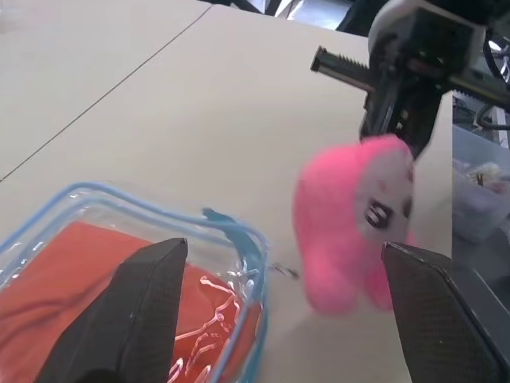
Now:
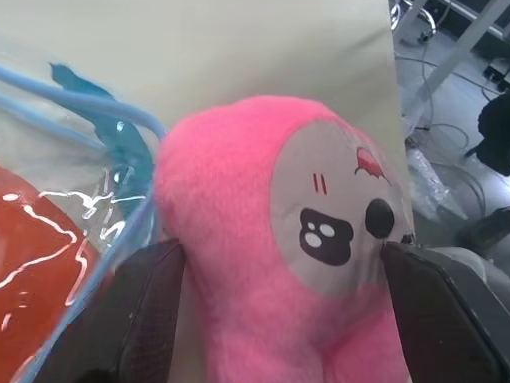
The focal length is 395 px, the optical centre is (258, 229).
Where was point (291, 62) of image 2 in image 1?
hidden
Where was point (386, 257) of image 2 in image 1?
on the gripper
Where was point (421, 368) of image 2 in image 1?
on the gripper
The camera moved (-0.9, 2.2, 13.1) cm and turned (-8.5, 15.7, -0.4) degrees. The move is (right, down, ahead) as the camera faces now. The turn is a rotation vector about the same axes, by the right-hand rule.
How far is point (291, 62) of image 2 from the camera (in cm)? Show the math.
Same point in image 1: hidden, so can't triangulate
Depth: about 22.5 cm
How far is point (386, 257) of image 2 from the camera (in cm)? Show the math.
Same point in image 1: it moves with the camera, so can't triangulate
Depth: about 10.2 cm
